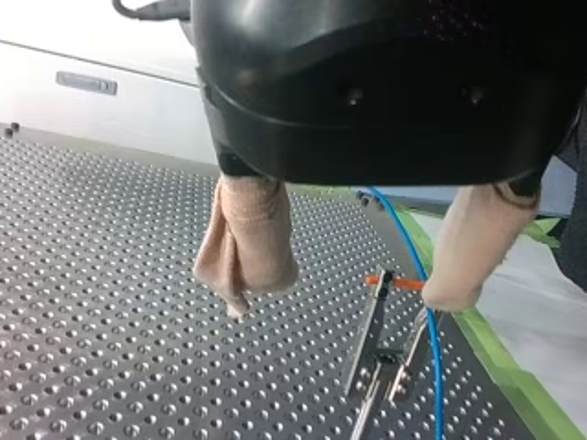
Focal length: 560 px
Q: Check whether the point at (x=536, y=310) lies at a greater depth than the orange-tipped clip post located at (x=369, y=334).
A: Yes
Q: How far away does the point at (x=259, y=299) sit from the point where this was shot?
A: 20.2in
Q: How far is the point at (x=257, y=387) from me, looking through this camera?
A: 15.6in
Q: Camera-wise, the point at (x=66, y=382) or the point at (x=6, y=156), which is closer?
A: The point at (x=66, y=382)
Q: Can you tell how far the point at (x=554, y=321) is from the camera?
A: 25.4in
Q: does the point at (x=195, y=197) sit further than 41in away from the lens
A: No
Q: How far is the point at (x=6, y=156) from the orange-tipped clip post located at (x=369, y=334)?
A: 23.5in
